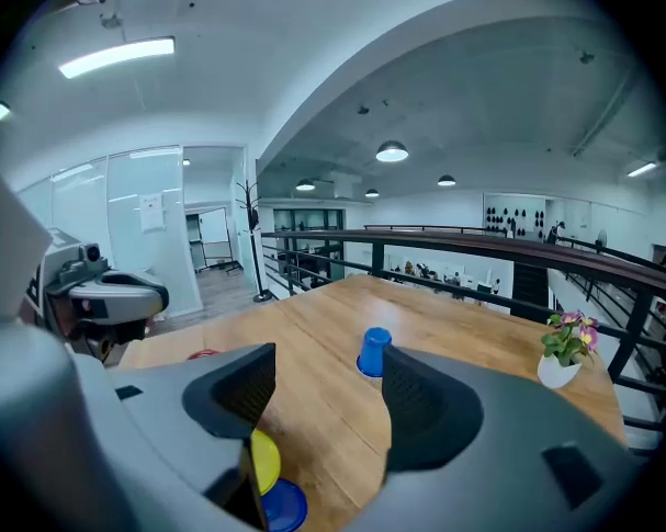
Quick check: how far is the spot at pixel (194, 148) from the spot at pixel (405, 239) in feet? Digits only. 9.5
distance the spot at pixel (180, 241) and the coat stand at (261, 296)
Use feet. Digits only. 4.6
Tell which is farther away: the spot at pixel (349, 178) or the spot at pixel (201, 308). spot at pixel (349, 178)
